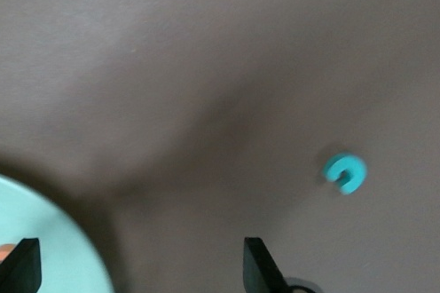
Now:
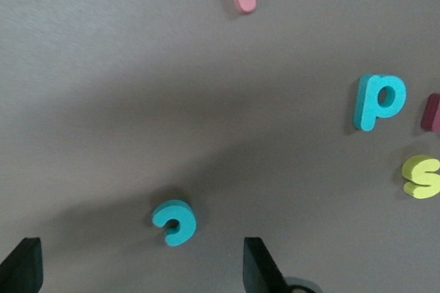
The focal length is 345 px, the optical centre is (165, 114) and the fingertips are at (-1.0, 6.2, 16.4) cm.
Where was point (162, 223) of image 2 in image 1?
[336, 173]
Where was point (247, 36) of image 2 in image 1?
out of view
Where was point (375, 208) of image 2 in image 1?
out of view
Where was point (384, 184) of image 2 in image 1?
out of view
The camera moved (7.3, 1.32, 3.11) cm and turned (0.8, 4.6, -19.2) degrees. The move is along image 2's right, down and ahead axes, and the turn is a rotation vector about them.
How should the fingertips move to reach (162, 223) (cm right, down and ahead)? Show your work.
Same point in image 1: (336, 173)
Lens distortion: small
Corrected for the turn = (336, 173) rotated by (-0.8, -4.6, 19.2) degrees = (275, 223)
Parallax in x = 275 - 162 = 113 px
Pixels from centre = 275 - 165 = 110 px
Depth = (focal length · move right - pixels from centre · move ahead) / parallax = (345 · 7.3 - 110 · 3.11) / 113 = (2518.5 - 342.1) / 113 = 2176.4 / 113 = 19.3 cm
Right of the camera = (x - centre x) · depth / focal length = (162 - 165) · 19.3 / 345 = -0.2 cm
Down from the camera = (y - centre y) · depth / focal length = (223 - 114) · 19.3 / 345 = 6.1 cm
Offset = (right, down, depth) - fingertips = (-0.2, 6.1, 19.3) - (-1.0, 6.2, 16.4) = (0.8, -0.1, 2.9) cm
Would the fingertips close on that exact spot? no
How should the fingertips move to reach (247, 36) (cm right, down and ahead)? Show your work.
Same point in image 1: out of view, so can't triangulate
Depth ≈ 18.3 cm
Right of the camera = (x - centre x) · depth / focal length = (247 - 165) · 18.3 / 345 = 4.3 cm
Down from the camera = (y - centre y) · depth / focal length = (36 - 114) · 18.3 / 345 = -4.1 cm
Offset = (right, down, depth) - fingertips = (4.3, -4.1, 18.3) - (-1.0, 6.2, 16.4) = (5.3, -10.3, 1.9) cm
Would the fingertips close on that exact spot? no
